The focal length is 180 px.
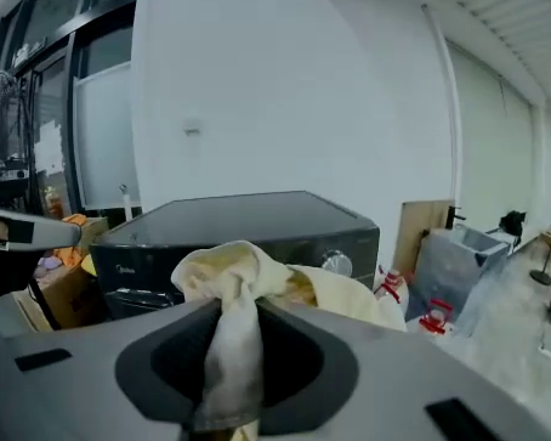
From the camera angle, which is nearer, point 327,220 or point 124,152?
point 327,220

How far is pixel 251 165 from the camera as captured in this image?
970 millimetres

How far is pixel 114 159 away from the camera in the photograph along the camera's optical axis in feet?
3.62

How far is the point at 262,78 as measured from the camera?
83.9 centimetres

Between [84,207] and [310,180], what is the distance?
77.19 inches

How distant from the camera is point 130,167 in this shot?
1.15 meters

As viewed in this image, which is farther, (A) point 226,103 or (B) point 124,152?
(B) point 124,152

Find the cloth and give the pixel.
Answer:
(236, 307)

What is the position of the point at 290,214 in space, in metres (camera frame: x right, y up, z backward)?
(0.036, 0.014, -0.438)

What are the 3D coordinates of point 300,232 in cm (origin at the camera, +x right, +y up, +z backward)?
(4.3, -2.1, -31.8)

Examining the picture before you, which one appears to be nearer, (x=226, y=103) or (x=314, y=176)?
(x=226, y=103)

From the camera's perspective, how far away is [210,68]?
0.78m

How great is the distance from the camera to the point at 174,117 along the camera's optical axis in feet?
2.70

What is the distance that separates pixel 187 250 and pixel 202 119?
2.865 ft

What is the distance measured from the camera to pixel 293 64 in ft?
2.75

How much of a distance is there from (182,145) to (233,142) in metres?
0.29

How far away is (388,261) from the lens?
4.292 feet
